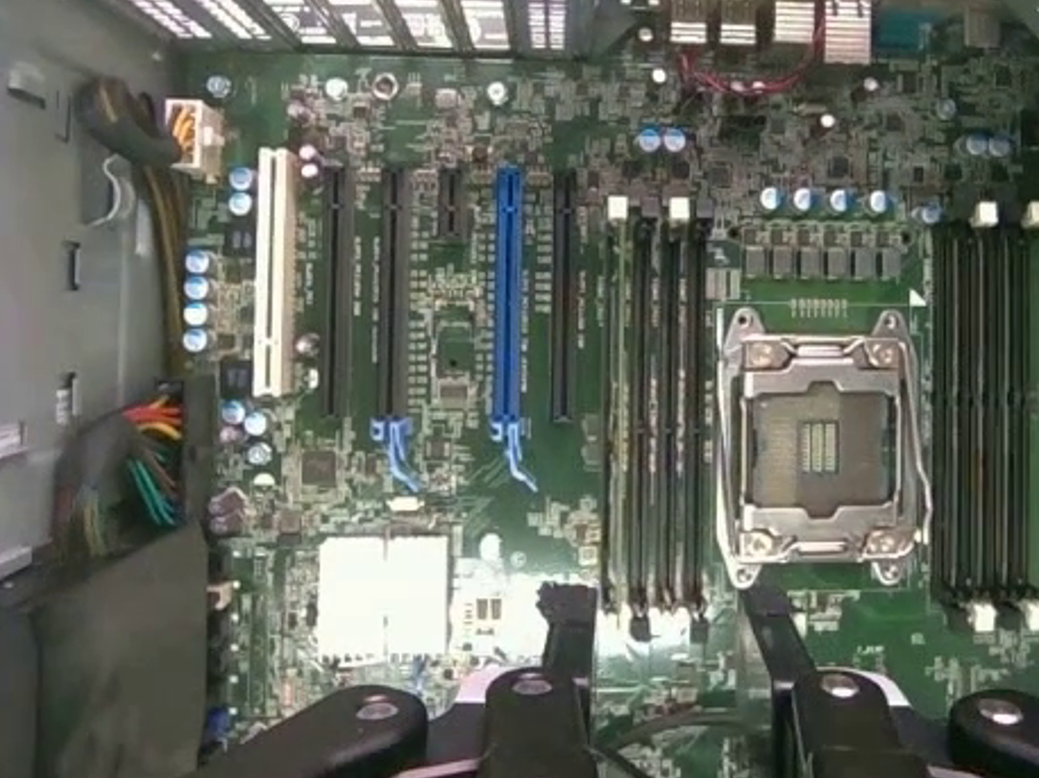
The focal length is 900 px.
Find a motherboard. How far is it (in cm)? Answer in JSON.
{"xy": [654, 339], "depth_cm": 33.4}
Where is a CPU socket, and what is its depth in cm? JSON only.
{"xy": [820, 447], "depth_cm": 33.7}
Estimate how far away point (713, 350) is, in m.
0.337
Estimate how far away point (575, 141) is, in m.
0.337
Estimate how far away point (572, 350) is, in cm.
33.3
